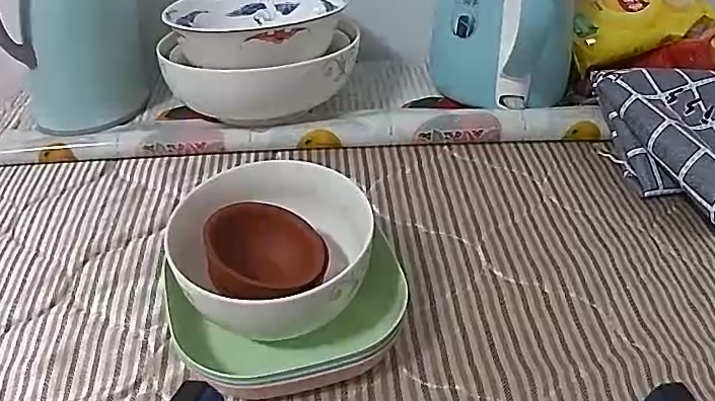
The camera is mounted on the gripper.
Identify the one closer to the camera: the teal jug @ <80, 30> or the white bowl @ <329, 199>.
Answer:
white bowl
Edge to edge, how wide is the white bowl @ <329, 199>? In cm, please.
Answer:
11.9
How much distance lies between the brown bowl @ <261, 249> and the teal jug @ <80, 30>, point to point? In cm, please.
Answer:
31.1
